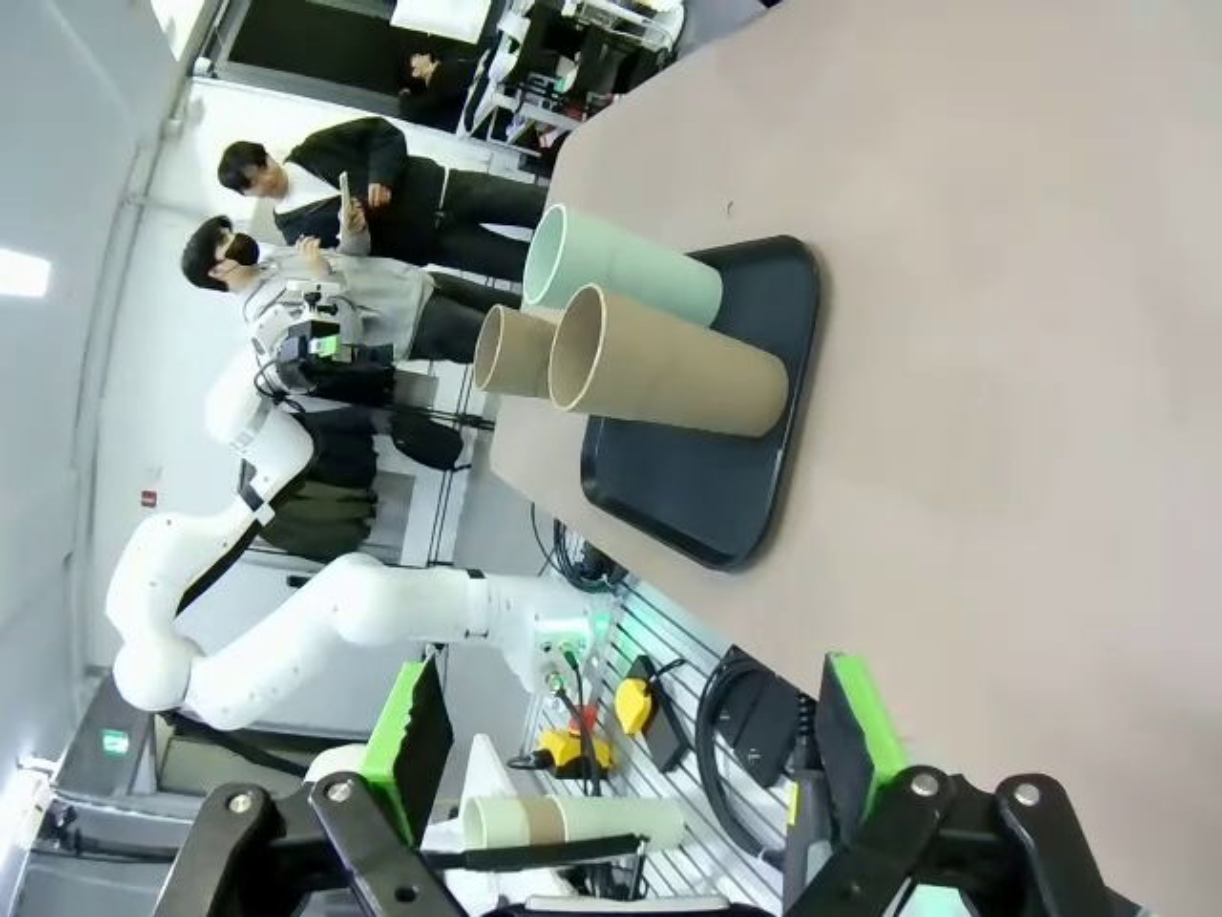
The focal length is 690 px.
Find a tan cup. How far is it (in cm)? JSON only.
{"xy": [631, 362], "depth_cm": 42.6}
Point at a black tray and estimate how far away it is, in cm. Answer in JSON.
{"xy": [694, 488], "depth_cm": 58.8}
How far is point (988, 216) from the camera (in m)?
0.347
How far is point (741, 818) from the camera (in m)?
0.672
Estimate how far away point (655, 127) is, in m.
0.774
